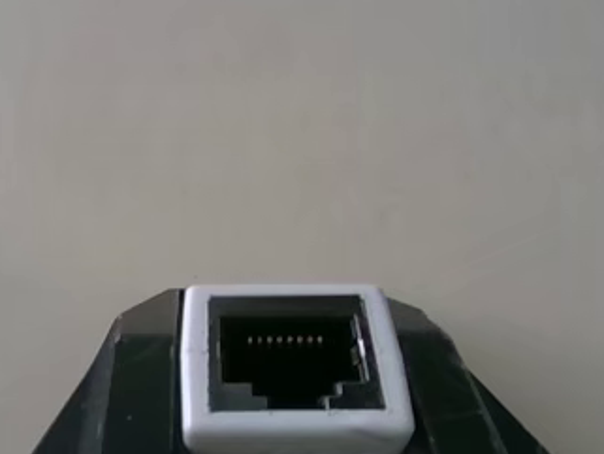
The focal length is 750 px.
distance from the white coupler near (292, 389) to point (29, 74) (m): 0.084
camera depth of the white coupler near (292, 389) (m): 0.079
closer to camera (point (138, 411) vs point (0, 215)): point (138, 411)
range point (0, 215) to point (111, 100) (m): 0.029
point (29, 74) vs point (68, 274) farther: point (29, 74)
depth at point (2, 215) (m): 0.113
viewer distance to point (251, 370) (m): 0.079
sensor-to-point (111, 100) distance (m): 0.129
